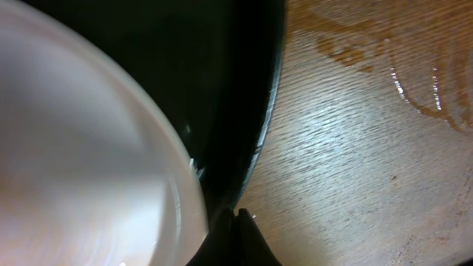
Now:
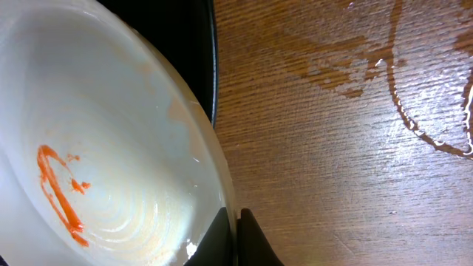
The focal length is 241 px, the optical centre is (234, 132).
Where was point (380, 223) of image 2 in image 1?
[385, 189]
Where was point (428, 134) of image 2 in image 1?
[414, 100]
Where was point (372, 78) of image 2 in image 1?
[379, 55]
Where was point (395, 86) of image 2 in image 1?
[394, 60]
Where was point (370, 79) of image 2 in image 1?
[378, 56]
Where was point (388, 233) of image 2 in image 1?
[390, 197]
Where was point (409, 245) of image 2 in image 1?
[403, 205]
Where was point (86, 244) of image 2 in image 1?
out of view
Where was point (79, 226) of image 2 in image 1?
out of view
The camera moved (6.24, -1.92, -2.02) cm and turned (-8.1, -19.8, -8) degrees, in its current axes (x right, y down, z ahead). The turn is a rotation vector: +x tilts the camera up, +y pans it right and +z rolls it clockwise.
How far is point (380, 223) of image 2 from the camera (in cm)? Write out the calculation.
Match in image 1: (385, 189)
Lens distortion: small
Corrected for the turn = (385, 189) rotated by (8.1, 19.8, 8) degrees = (519, 201)
Parallax in x = 519 - 380 = 139 px
Pixels from centre = 519 - 234 = 285 px
Depth = (focal length * move right - pixels from centre * move ahead) / parallax = (241 * 6.24 - 285 * (-2.02)) / 139 = (1503.84 - (-575.7)) / 139 = 2079.54 / 139 = 15.0 cm
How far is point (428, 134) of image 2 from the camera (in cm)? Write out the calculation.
Match in image 1: (414, 100)
Lens distortion: small
Corrected for the turn = (414, 100) rotated by (8.1, 19.8, 8) degrees = (617, 87)
Parallax in x = 617 - 428 = 189 px
Pixels from centre = 617 - 234 = 383 px
Depth = (focal length * move right - pixels from centre * move ahead) / parallax = (241 * 6.24 - 383 * (-2.02)) / 189 = (1503.84 - (-773.66)) / 189 = 2277.5 / 189 = 12.1 cm
